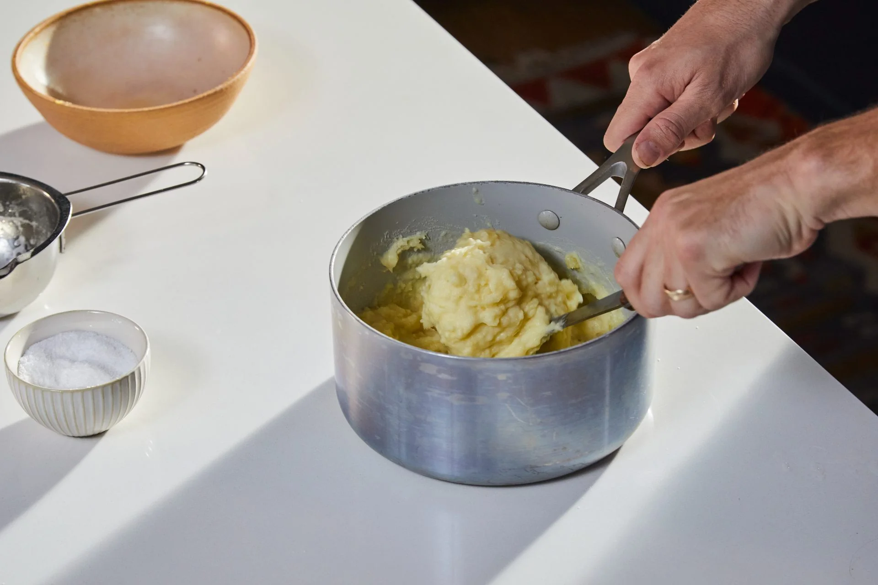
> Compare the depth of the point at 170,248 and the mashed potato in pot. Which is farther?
point at 170,248
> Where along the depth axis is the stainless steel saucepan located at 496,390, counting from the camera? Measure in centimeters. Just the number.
82.0
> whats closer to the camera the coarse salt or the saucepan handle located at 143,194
coarse salt
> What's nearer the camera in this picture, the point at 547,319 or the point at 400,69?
point at 547,319
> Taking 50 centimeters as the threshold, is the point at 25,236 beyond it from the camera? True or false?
true
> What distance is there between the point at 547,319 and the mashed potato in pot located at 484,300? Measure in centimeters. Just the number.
4.4
